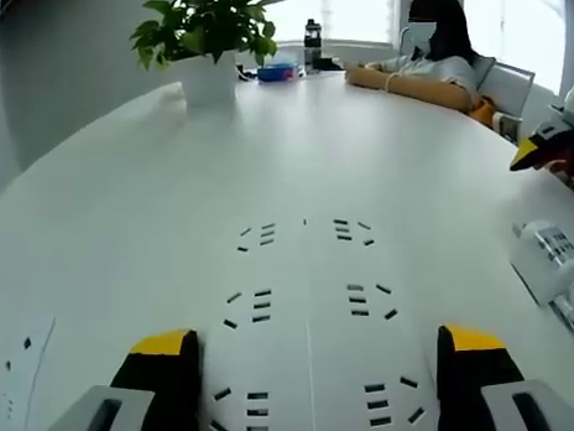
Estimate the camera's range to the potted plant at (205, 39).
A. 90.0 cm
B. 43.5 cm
B. 43.5 cm
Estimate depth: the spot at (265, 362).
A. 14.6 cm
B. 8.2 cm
B. 8.2 cm
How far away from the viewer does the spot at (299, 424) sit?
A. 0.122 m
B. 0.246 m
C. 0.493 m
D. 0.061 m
D. 0.061 m
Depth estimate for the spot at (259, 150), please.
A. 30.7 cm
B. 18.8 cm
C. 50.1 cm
A. 30.7 cm
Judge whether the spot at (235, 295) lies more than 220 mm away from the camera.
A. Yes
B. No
B. No
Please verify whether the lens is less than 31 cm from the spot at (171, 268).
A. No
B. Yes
B. Yes
